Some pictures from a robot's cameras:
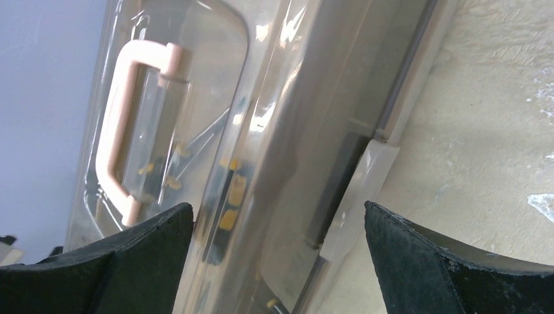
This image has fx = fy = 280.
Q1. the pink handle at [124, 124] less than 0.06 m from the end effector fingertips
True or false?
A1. False

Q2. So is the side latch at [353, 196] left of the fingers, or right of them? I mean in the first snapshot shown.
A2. Right

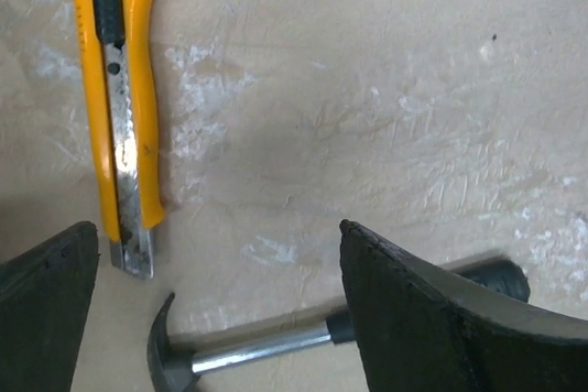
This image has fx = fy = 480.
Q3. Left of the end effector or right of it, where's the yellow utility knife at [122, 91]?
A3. Left

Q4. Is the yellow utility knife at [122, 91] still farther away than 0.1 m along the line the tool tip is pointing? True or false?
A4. False

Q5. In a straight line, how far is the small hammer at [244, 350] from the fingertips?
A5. 0.091 m

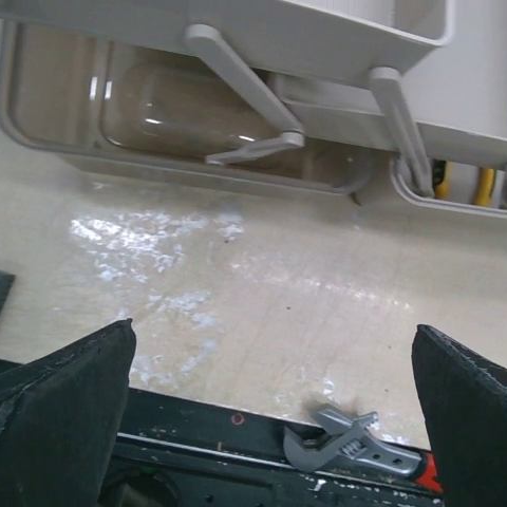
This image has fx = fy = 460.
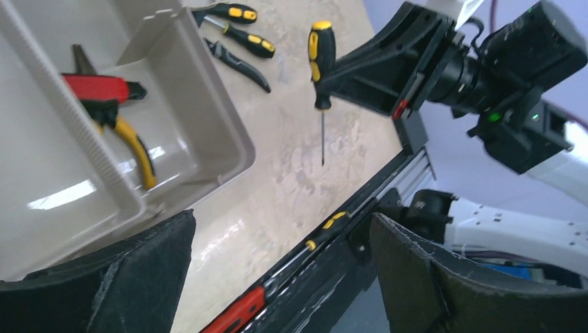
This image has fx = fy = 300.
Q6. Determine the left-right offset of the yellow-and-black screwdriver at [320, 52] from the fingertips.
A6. 0.028 m to the right

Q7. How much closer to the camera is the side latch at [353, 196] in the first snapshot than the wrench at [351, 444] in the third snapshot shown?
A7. 0.189 m

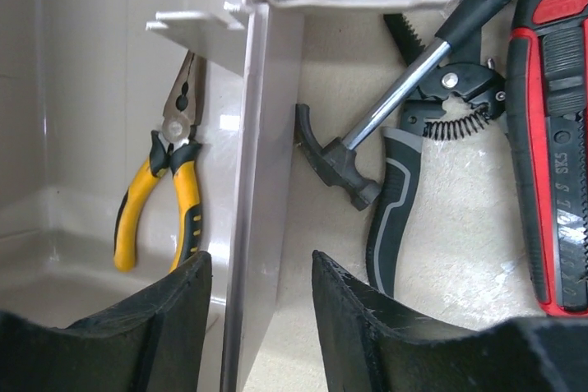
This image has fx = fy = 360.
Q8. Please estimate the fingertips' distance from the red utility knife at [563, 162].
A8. 0.134 m

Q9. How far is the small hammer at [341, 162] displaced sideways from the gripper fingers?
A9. 0.042 m to the right

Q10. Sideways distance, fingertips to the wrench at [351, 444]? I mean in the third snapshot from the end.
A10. 0.051 m to the right

